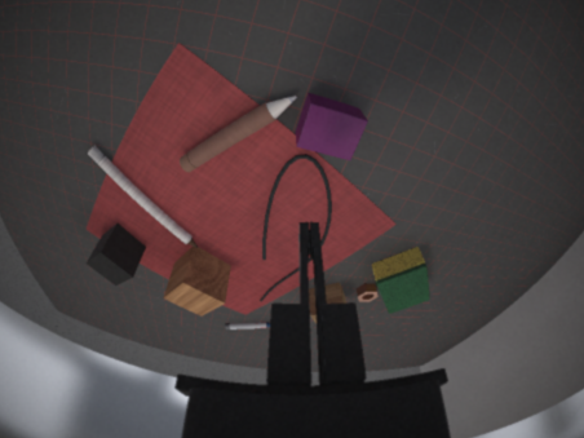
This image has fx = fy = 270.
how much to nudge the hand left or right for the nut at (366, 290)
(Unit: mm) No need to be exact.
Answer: 89 to the right
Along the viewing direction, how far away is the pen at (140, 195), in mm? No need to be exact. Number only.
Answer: 230
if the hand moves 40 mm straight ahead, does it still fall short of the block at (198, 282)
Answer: yes
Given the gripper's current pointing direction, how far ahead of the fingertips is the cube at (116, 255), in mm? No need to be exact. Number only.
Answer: 53
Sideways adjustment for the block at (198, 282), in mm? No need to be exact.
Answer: 100 to the left
